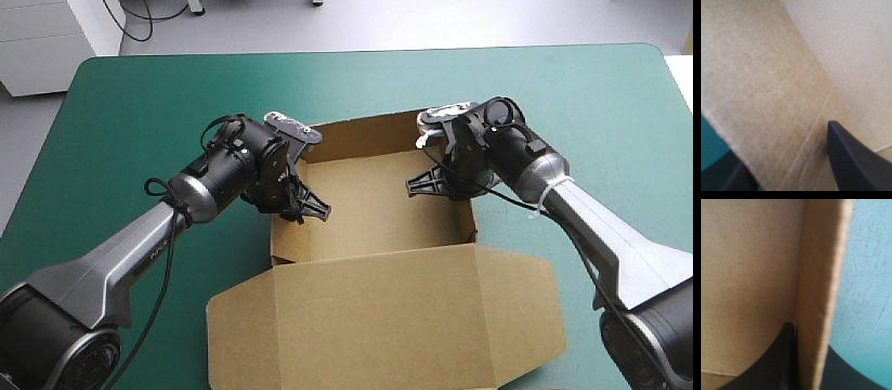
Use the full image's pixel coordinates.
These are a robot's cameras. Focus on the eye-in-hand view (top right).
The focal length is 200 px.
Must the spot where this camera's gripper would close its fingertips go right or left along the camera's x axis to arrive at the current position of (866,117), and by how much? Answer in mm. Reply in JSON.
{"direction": "right", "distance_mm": 71}

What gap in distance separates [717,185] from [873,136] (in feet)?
0.584

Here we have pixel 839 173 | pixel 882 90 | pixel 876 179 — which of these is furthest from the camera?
pixel 882 90

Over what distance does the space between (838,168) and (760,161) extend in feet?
0.135

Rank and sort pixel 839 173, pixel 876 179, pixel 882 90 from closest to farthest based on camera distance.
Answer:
pixel 876 179 < pixel 839 173 < pixel 882 90

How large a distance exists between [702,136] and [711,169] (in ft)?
0.575

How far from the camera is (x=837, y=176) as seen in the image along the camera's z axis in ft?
0.336

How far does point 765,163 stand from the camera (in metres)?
0.082

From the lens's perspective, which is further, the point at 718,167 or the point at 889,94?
the point at 889,94

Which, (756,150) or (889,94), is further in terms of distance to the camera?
(889,94)

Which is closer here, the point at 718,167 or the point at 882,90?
the point at 718,167

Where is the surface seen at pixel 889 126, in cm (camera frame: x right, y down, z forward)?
(9.4, 3.2, 20.4)

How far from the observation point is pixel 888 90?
19.7cm

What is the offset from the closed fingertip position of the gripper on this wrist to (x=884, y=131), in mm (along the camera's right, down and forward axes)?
(90, 11, 84)

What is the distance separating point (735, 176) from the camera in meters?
0.068

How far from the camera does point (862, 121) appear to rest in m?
0.206

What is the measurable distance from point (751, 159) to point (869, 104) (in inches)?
6.12

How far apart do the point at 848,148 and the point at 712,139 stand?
0.613 ft

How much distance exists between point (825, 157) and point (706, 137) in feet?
0.524

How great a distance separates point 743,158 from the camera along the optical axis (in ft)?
0.253

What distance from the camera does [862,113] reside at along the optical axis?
20.4cm

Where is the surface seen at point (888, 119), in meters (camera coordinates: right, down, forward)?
(0.093, 0.024, 0.202)

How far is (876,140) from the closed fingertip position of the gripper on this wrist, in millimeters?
121

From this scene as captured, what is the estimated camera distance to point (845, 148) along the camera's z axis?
0.087 m

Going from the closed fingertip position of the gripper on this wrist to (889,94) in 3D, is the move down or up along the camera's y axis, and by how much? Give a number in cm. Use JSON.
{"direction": "up", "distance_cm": 2.7}

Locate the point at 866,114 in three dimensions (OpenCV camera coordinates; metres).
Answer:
(0.071, 0.020, 0.204)

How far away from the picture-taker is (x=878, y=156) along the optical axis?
0.081 m
